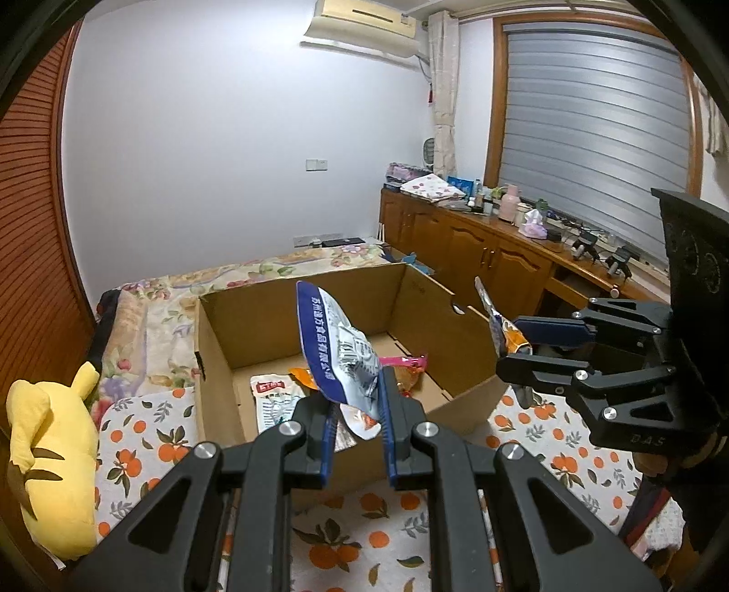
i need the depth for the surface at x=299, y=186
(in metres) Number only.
1.92
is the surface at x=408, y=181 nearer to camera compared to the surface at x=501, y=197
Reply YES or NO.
NO
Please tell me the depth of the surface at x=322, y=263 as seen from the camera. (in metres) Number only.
1.36
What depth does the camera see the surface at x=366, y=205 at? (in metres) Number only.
2.28
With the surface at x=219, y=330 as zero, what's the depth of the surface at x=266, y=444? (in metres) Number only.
-0.26
